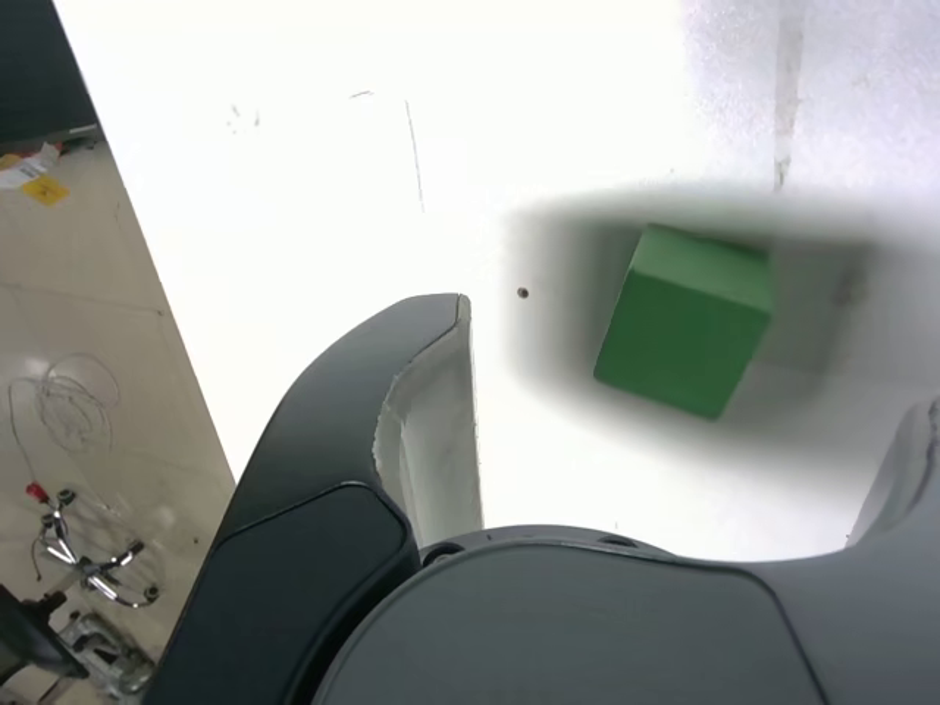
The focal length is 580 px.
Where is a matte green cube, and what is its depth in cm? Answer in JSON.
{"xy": [683, 319], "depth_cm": 16.1}
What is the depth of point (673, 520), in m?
0.25
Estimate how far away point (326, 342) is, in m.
0.28
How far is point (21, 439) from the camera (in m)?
2.25
